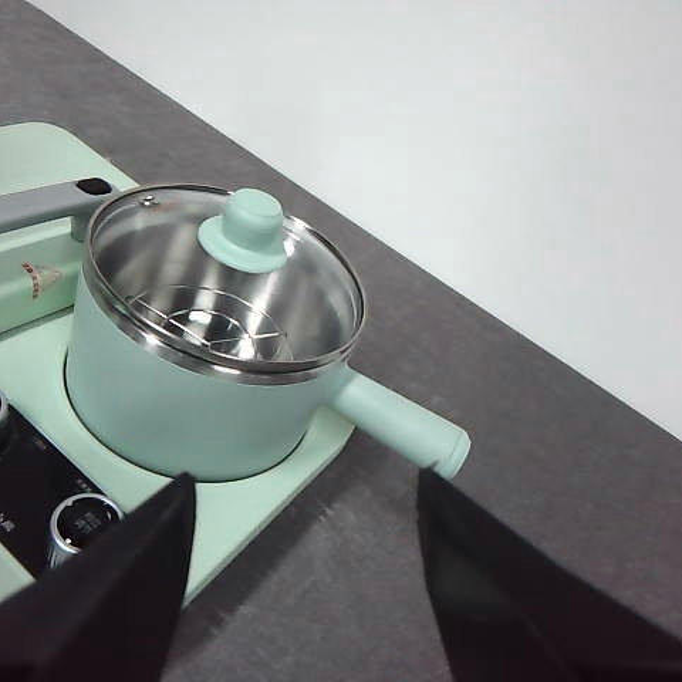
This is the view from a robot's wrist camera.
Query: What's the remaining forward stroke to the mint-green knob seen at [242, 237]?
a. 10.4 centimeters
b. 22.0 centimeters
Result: b. 22.0 centimeters
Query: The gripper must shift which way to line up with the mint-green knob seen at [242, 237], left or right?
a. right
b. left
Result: b. left
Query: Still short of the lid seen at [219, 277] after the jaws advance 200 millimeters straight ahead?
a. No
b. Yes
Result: b. Yes
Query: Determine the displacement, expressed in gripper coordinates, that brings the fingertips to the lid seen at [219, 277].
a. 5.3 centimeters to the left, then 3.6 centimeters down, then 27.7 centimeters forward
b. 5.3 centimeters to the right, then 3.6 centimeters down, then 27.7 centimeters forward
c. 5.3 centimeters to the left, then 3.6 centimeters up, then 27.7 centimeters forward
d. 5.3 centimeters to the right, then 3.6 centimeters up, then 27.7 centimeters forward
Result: a. 5.3 centimeters to the left, then 3.6 centimeters down, then 27.7 centimeters forward
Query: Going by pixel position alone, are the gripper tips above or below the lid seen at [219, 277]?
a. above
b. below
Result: b. below
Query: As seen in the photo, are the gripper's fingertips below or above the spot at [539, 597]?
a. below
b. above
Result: b. above
